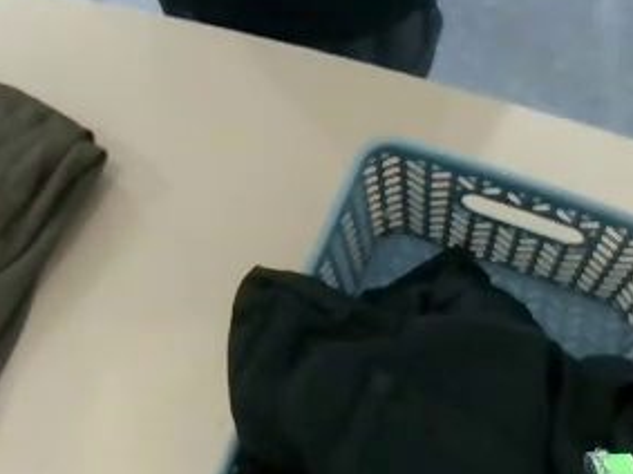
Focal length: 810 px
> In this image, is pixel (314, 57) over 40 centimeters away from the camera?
yes
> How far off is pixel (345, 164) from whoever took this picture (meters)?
roughly 0.650 meters
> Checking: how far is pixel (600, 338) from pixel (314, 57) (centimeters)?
roughly 33.5 centimeters
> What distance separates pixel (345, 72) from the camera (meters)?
roughly 0.682 meters
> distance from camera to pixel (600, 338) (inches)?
roughly 22.4 inches
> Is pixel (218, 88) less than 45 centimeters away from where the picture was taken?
no
